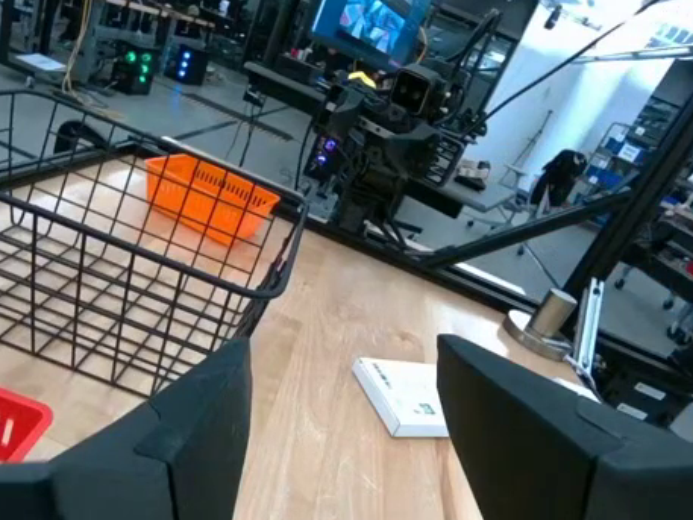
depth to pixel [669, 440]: 2.6 in
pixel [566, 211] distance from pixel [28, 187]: 28.2 in
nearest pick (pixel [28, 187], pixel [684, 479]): pixel [684, 479]
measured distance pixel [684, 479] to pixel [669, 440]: 0.7 in
